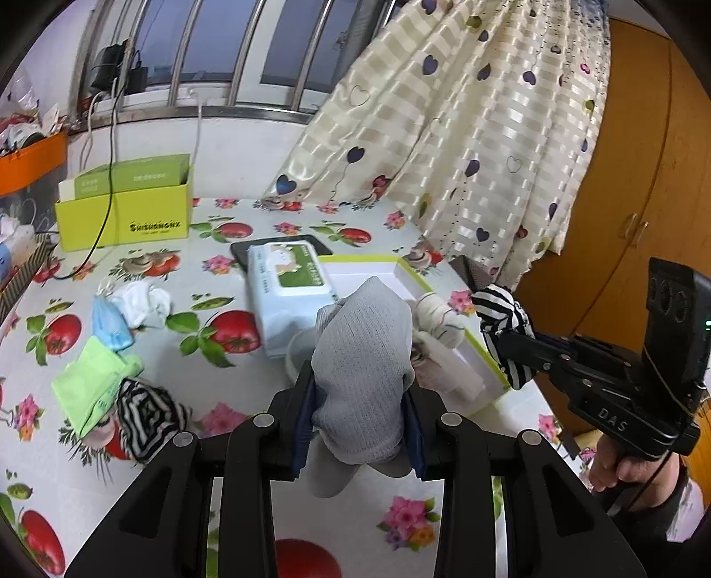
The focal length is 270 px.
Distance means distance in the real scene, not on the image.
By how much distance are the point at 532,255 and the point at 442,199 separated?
464 mm

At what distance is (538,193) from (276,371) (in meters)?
0.93

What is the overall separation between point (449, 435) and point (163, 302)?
28.5 cm

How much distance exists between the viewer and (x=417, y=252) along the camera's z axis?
0.53 m

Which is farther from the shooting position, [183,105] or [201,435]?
[183,105]

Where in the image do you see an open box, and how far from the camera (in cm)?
(125, 222), 32.0 cm

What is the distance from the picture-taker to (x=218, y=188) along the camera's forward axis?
0.53 metres

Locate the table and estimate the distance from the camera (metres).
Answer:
(249, 205), 0.562 metres

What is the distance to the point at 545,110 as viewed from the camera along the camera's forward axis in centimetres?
49.6

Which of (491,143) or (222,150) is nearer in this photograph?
(222,150)

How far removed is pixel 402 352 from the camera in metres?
0.10

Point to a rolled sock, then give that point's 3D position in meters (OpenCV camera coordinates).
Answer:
(438, 318), at (0.106, 0.025, 0.331)

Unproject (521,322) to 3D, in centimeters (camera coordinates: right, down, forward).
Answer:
(11.3, 1.6, 15.9)

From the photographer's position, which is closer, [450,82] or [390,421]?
[390,421]

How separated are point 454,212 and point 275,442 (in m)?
0.87

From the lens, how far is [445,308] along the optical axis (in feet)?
1.13

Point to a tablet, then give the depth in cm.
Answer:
[240, 254], 38.3 cm

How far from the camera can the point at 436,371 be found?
265mm

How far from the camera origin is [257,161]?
527 mm

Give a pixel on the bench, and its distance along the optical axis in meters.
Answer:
(311, 214), 0.606 meters

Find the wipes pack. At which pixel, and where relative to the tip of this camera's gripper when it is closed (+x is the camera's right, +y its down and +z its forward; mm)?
(289,294), offset (-63, -39, 134)

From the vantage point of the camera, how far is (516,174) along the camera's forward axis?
0.66 metres

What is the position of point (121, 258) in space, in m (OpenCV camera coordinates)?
(-0.367, -0.063, 0.312)
